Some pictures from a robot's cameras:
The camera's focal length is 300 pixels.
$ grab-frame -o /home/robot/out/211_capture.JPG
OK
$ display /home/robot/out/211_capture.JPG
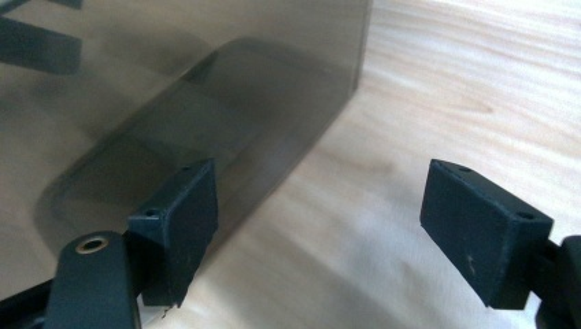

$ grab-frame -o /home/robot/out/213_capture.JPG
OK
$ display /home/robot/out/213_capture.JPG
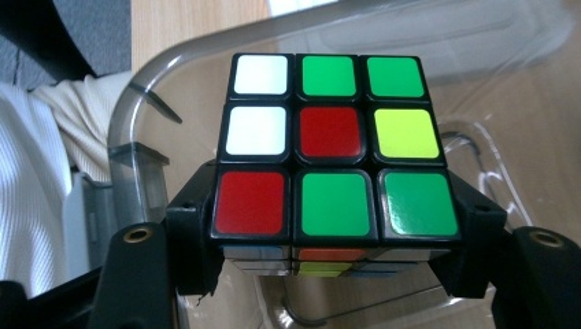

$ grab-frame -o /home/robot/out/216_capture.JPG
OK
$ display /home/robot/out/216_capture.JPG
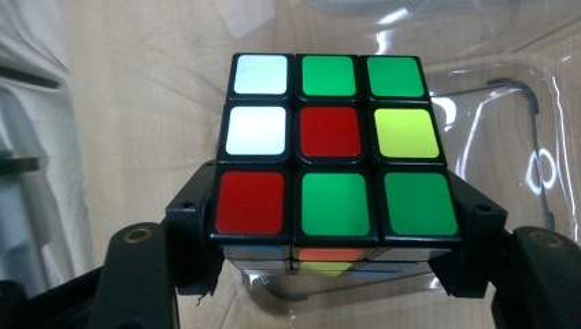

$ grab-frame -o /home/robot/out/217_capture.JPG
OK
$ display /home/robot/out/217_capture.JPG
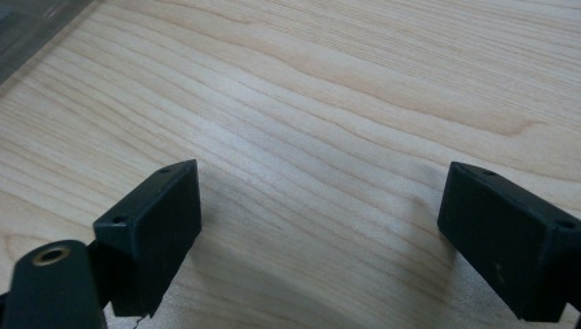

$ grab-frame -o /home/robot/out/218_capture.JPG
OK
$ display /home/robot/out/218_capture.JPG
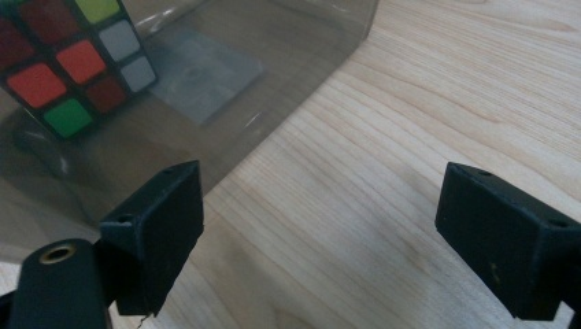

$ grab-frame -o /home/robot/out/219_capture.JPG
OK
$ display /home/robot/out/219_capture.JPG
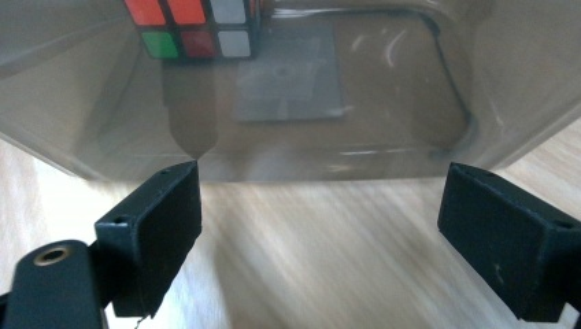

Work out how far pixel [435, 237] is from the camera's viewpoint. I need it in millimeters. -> It's about 108 mm away.
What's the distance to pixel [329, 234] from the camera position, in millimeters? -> I'd estimate 111 mm.
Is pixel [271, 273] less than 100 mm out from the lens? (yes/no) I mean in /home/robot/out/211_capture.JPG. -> No
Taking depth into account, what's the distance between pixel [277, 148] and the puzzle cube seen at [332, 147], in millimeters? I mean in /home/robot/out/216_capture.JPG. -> Around 15 mm, point to point.
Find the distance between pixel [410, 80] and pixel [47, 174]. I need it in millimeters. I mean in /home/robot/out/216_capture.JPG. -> approx 209 mm
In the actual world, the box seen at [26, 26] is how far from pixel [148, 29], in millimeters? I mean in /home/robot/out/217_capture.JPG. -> Looks like 62 mm.
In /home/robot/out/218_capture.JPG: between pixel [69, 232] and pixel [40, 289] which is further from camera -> That would be pixel [69, 232].
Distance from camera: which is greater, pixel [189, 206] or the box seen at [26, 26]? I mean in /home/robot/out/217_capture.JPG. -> The farther one is the box seen at [26, 26].
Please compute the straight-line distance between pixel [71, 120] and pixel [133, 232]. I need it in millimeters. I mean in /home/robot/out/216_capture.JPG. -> Straight line: 150 mm.
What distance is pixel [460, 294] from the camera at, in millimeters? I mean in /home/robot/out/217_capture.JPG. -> Roughly 90 mm from the viewpoint.
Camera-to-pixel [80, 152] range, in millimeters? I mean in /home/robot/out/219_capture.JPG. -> 94 mm.
